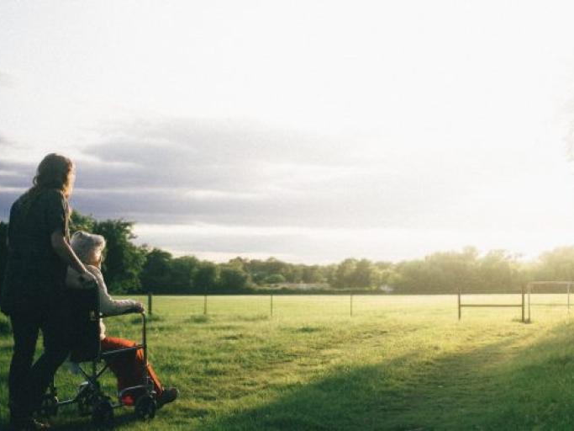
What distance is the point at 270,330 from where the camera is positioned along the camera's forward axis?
21.6 m

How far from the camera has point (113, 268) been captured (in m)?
57.2

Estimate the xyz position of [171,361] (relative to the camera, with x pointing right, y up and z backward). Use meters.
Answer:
(-2.24, -2.81, -13.39)

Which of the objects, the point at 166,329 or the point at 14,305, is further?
the point at 166,329

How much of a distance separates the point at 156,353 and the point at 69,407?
5.89m

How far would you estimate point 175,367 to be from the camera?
12.7 meters

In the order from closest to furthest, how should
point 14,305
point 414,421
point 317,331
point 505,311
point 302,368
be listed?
point 14,305, point 414,421, point 302,368, point 317,331, point 505,311

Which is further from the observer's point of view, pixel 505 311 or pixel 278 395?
pixel 505 311

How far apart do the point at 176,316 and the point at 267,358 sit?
19832mm

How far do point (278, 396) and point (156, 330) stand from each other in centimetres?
1378

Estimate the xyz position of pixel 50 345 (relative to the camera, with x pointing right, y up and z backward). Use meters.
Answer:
(-2.46, -1.35, -7.22)

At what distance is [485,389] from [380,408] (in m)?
2.54

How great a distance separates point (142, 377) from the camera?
8.37m

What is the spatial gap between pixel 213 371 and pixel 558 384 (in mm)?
5709

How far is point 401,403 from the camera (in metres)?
9.95

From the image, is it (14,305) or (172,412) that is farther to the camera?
(172,412)

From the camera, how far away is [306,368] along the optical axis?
1293cm

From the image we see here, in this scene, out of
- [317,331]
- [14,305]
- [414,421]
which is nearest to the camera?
[14,305]

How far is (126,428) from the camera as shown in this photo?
7.72 m

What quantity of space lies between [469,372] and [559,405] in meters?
4.31

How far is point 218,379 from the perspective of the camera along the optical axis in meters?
11.5

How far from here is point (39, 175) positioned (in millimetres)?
7216

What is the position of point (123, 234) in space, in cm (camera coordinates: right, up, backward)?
(-1406, -162, -5952)
